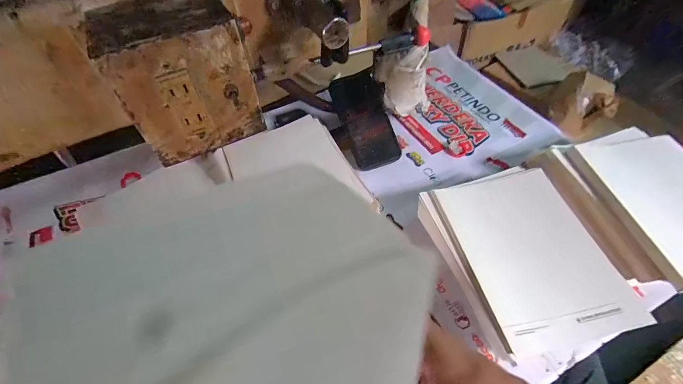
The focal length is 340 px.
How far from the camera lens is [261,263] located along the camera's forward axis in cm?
46.1

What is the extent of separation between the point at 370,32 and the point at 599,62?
188.0 centimetres

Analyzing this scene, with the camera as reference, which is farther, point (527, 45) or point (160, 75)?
point (527, 45)

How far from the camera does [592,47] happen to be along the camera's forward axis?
1780mm

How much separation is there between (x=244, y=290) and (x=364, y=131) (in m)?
0.328

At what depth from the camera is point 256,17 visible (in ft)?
1.303

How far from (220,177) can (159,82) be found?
22.0 cm

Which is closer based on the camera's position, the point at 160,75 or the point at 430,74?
the point at 160,75

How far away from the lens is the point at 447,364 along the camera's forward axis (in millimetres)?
237

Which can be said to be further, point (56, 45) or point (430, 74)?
point (430, 74)

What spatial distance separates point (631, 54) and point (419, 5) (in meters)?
1.662

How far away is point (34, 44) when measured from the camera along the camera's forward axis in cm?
32.5

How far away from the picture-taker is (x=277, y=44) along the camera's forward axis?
0.415 meters

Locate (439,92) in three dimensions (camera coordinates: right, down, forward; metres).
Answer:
(0.209, -0.212, 0.726)

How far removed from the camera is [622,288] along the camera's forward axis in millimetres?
394

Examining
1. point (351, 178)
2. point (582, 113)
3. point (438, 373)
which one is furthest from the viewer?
point (582, 113)

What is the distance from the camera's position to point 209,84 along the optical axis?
1.079 feet

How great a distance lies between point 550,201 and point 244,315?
42.8 cm

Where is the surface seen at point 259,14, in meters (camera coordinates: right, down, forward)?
(-0.095, -0.207, 0.396)

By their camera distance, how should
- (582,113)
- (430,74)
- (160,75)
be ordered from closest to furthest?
(160,75) → (430,74) → (582,113)

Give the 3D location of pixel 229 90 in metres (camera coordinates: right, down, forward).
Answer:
(-0.113, -0.102, 0.341)

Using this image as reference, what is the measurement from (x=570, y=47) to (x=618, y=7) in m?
0.260

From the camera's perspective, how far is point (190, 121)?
34.6cm
